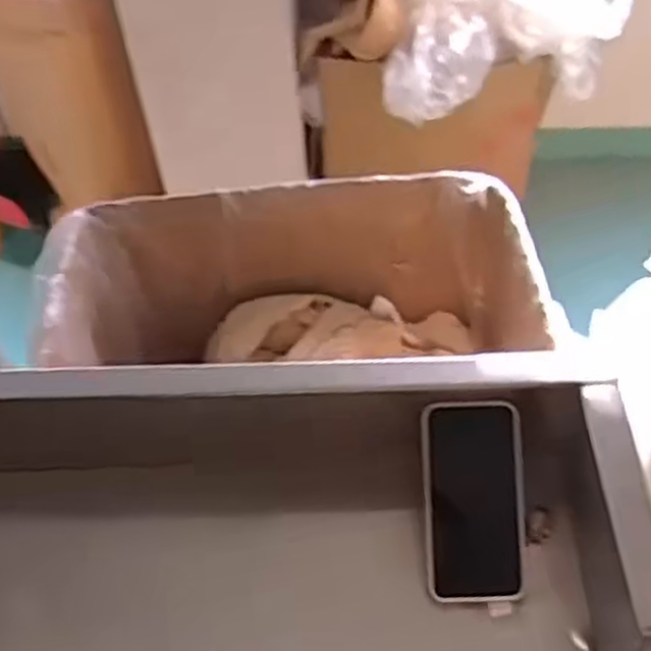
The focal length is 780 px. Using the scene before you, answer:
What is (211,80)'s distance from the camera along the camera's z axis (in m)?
1.53

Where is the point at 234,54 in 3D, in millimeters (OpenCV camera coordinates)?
(-165, -497, 1505)

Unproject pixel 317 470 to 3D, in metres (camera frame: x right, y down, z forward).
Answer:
(-0.006, 0.113, 0.601)

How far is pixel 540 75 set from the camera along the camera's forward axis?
5.564ft

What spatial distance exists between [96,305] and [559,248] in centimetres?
179.1

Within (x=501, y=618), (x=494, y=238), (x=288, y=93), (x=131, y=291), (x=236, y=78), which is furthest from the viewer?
(x=288, y=93)

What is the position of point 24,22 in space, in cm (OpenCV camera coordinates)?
(-64.5, -64.6, 178.5)

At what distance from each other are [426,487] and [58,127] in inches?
63.99

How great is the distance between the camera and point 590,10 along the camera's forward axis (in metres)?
1.68

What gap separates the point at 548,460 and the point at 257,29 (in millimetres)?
1128

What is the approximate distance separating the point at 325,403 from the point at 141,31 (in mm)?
1157

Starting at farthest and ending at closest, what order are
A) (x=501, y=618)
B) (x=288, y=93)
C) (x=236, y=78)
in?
(x=288, y=93), (x=236, y=78), (x=501, y=618)

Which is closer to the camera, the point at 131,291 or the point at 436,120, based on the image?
the point at 131,291

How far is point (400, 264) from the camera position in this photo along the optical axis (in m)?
1.17

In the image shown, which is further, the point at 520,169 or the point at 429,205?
the point at 520,169

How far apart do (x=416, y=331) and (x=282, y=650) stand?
2.348 ft

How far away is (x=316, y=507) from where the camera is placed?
23.45 inches

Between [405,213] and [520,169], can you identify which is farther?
[520,169]

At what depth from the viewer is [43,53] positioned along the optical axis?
1.82m

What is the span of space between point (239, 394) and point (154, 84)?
1174 mm

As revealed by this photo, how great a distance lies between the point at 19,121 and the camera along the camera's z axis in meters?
2.02

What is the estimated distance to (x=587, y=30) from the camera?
1.69m

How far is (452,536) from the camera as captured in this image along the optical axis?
591mm
